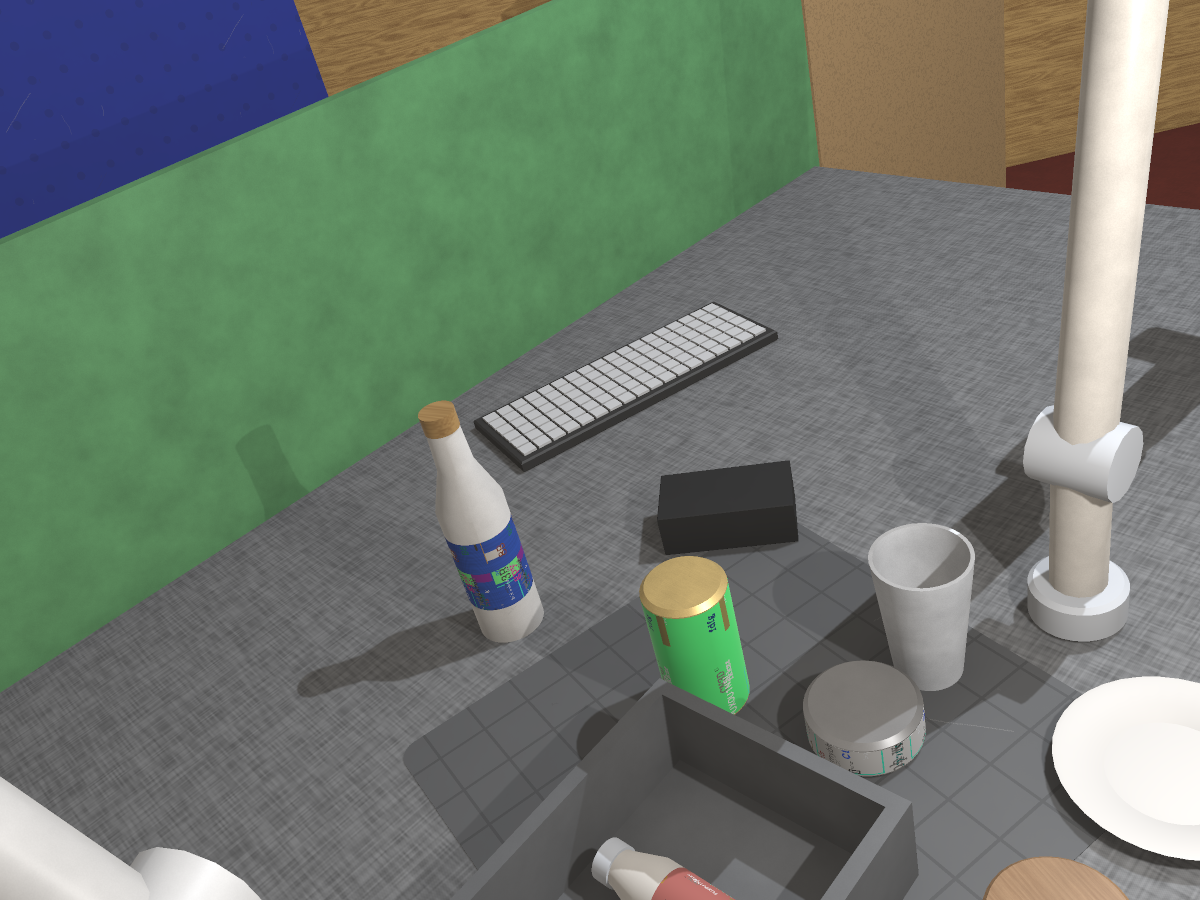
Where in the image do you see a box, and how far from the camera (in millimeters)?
(727, 508), 963 millimeters

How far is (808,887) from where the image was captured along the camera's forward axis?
68.8 cm

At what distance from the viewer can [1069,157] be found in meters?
3.27

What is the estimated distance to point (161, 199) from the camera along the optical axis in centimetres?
102.8

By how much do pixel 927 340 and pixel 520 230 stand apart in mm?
516

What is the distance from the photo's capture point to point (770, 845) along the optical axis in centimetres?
71.9

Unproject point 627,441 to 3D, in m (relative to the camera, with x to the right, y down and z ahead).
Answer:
(0.031, -0.009, 1.172)

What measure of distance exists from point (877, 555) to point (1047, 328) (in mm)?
531

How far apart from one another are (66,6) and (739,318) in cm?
98.1

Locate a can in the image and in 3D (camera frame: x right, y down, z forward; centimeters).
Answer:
(865,717), at (18.8, 18.9, 74.9)

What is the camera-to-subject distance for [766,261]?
1464mm

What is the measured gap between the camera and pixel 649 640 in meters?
0.91

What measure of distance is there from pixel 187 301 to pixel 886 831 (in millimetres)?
829

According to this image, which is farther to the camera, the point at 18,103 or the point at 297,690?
the point at 18,103

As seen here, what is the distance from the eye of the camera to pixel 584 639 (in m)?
0.93

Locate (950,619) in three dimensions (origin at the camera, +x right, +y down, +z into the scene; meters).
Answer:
(0.249, 0.120, 0.750)

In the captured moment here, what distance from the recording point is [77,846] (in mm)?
539

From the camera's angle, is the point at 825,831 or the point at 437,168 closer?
the point at 825,831

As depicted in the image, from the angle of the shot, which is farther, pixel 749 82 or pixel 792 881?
pixel 749 82
